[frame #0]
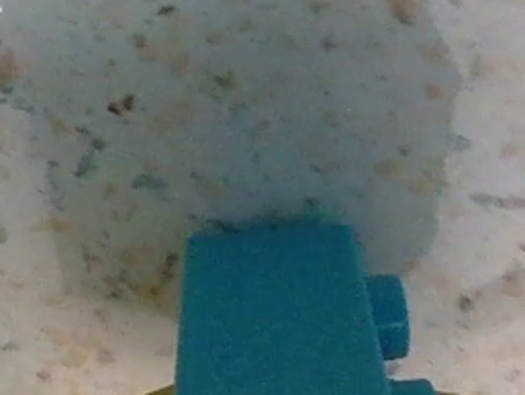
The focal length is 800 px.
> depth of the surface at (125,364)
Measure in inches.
4.2
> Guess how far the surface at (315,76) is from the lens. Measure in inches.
3.4
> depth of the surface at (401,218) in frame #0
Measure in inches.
3.8
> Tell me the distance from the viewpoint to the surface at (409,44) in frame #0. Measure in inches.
3.3
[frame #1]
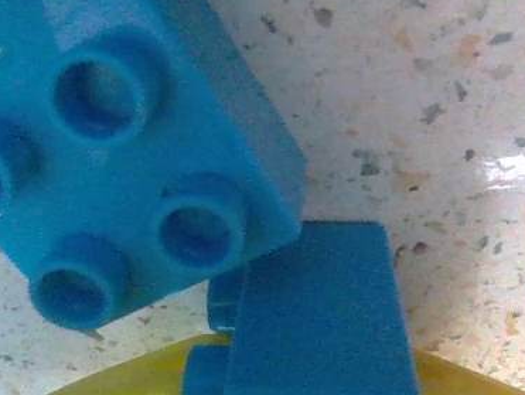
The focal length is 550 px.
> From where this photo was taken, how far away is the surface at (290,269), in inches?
2.9
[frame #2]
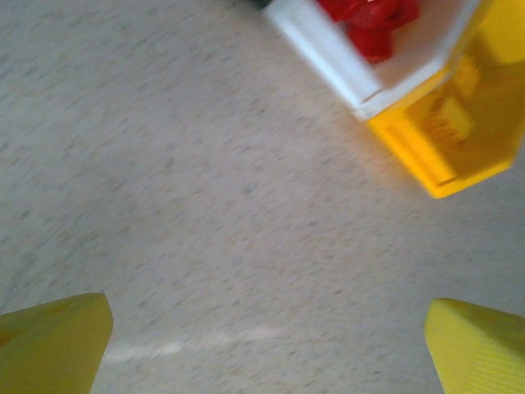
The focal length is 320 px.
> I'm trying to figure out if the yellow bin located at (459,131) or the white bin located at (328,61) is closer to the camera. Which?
white bin
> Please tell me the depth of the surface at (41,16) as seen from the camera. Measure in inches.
7.7
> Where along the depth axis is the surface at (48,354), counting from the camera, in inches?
2.7
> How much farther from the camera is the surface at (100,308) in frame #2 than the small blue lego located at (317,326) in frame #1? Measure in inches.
0.9
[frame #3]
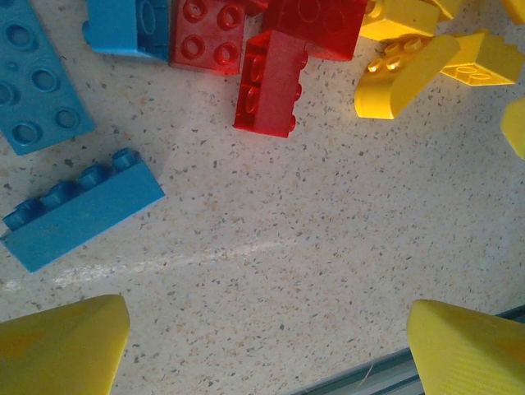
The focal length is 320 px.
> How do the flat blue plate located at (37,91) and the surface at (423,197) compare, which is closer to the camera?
flat blue plate located at (37,91)
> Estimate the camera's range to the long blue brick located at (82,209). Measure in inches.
5.2
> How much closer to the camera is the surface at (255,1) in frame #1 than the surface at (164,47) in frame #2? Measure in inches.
6.3
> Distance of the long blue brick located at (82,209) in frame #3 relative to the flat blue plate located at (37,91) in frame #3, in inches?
2.0
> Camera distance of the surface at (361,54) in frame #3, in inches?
8.0
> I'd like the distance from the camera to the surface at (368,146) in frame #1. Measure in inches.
2.9
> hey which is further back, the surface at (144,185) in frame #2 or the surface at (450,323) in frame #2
surface at (144,185) in frame #2
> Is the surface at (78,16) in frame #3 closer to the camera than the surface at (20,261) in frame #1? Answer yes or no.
No.
